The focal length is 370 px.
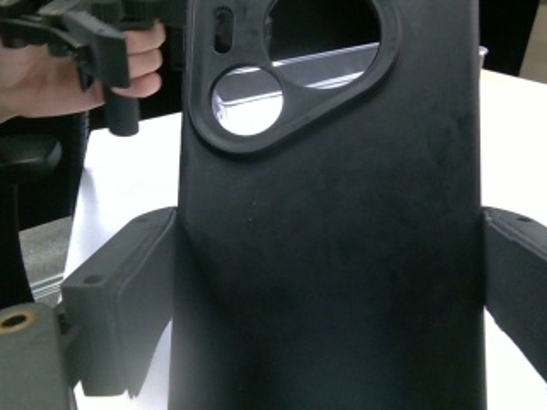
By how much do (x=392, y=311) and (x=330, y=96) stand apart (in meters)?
0.048

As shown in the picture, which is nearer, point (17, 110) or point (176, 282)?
point (176, 282)

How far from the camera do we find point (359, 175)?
0.079 metres

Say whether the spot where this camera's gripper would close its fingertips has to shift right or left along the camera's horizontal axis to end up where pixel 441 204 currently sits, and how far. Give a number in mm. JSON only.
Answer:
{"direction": "right", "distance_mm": 22}

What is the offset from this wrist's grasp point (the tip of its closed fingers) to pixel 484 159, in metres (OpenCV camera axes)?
(0.167, -0.045, 0.198)

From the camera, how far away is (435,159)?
78mm

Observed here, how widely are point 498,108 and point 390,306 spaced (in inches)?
16.10

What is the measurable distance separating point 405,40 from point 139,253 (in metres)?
0.070

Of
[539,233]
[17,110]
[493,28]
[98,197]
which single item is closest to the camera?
[539,233]

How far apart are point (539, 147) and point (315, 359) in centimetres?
33.8

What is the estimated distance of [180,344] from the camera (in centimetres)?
8.1

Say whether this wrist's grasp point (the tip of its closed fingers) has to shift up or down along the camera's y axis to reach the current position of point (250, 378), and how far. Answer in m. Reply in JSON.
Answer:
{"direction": "down", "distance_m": 0.030}

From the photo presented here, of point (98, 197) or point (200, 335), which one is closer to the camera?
point (200, 335)

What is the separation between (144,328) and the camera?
7.0cm

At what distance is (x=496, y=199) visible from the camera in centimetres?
26.2

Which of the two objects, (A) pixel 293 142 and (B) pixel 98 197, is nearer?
(A) pixel 293 142

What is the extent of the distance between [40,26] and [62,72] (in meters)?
0.097

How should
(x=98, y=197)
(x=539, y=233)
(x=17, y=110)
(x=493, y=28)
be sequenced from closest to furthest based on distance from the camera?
1. (x=539, y=233)
2. (x=17, y=110)
3. (x=98, y=197)
4. (x=493, y=28)

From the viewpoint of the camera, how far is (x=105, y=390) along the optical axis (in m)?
0.065

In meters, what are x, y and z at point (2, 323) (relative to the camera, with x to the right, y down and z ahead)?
(-0.042, 0.019, 0.060)

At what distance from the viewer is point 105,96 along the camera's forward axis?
0.264 m

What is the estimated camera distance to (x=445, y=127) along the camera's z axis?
78 millimetres

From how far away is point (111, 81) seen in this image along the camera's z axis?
0.164 metres

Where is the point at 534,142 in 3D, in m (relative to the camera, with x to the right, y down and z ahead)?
(0.237, -0.057, 0.323)

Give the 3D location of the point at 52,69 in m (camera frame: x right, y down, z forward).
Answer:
(-0.149, -0.092, 0.257)

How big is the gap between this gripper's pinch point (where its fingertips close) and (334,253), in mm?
33
